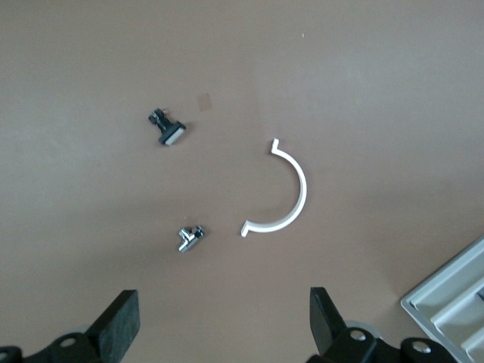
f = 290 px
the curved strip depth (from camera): 22.3 inches
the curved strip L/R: right
